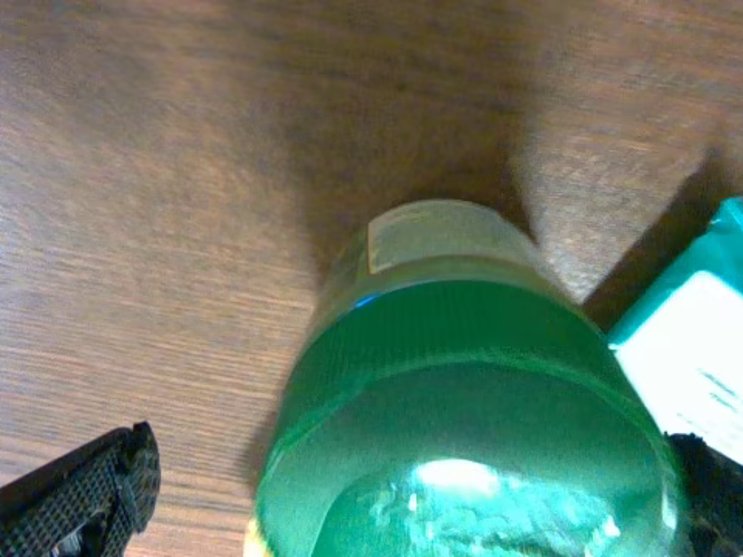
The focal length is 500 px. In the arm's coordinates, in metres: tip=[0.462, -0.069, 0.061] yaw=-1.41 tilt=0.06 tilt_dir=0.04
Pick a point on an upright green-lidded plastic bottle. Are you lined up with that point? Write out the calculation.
Upright green-lidded plastic bottle: pixel (462, 386)
Spot straight below the gripper: (392, 461)
Error right in the image ≈ 0.010 m
Error up in the image ≈ 0.028 m
Image right, in the arm's axes = (cos(yaw), sin(yaw)) = (cos(-1.41), sin(-1.41)) = (0.160, -0.987)
Image up, in the arm's axes = (-sin(yaw), cos(yaw)) = (0.987, 0.160)
Move = error right × image right + error up × image up = 0.010 × (0.160, -0.987) + 0.028 × (0.987, 0.160) = (0.029, -0.005) m
New position = tip + move = (0.462, -0.069) + (0.029, -0.005) = (0.491, -0.074) m
Distance to move = √(0.029² + (-0.005)²) = 0.029 m
Lined up (within 0.02 m)? 0.029 ≥ 0.02, so no
